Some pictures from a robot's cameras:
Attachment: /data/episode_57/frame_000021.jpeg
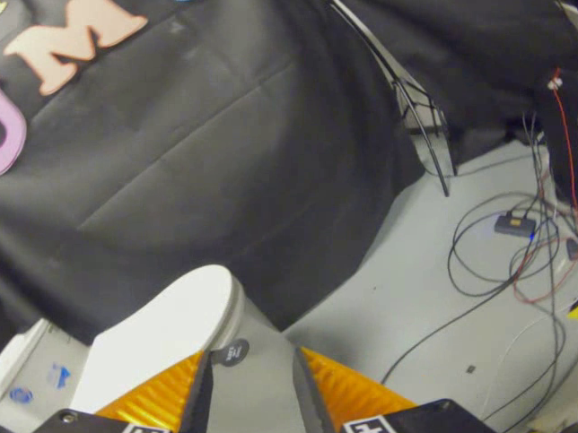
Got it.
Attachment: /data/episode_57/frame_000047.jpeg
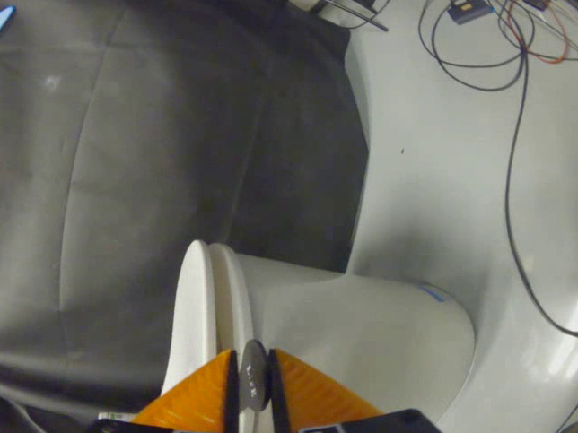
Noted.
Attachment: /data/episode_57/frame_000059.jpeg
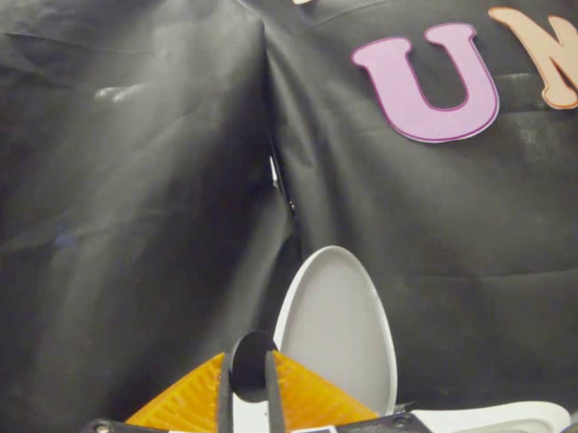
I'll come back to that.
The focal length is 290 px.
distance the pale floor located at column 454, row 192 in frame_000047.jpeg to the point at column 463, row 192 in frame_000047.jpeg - 0.016 m
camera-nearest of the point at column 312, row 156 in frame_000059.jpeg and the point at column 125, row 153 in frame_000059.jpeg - the point at column 125, row 153 in frame_000059.jpeg
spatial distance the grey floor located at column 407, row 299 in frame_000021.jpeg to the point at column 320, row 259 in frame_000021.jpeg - 0.305 m
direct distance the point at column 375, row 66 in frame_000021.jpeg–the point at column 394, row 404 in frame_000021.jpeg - 0.945 m
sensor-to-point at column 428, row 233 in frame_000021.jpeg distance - 0.708 m
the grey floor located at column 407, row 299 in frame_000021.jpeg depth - 0.555 m
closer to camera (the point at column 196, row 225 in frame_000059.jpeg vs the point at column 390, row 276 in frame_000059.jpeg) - the point at column 196, row 225 in frame_000059.jpeg
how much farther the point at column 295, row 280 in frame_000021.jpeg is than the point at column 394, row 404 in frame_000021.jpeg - 0.717 m
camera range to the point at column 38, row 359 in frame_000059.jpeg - 0.190 m
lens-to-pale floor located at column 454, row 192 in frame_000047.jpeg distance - 0.363 m
